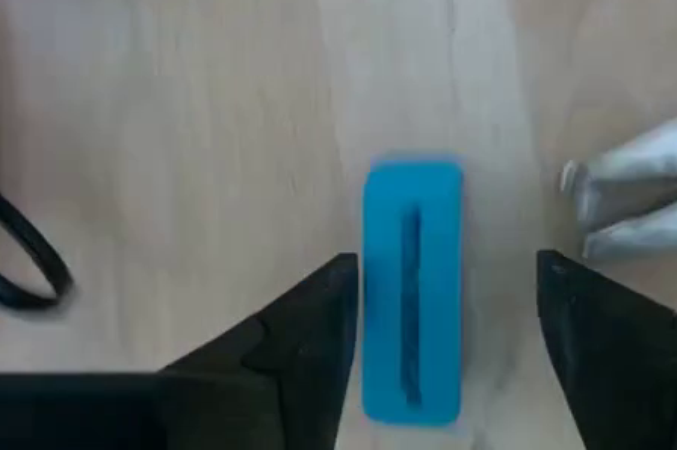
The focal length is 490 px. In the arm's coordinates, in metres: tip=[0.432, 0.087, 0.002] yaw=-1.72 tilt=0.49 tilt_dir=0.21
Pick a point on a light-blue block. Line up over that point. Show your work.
Light-blue block: pixel (413, 290)
Spot straight below the gripper: (444, 269)
Error right in the picture ~ -0.007 m
Error up in the picture ~ -0.005 m
Picture right, in the arm's axes = (cos(yaw), sin(yaw)) = (cos(-1.72), sin(-1.72)) = (-0.149, -0.989)
Picture up, in the arm's axes = (-sin(yaw), cos(yaw)) = (0.989, -0.149)
Move = error right * picture right + error up * picture up = -0.007 * (-0.149, -0.989) + (-0.005) * (0.989, -0.149) = (-0.004, 0.008) m
New position = tip + move = (0.432, 0.087) + (-0.004, 0.008) = (0.428, 0.095) m
Length of the move = sqrt((-0.004)**2 + 0.008**2) = 0.009 m
Already lined up (within 0.02 m)? 0.009 < 0.02, so yes
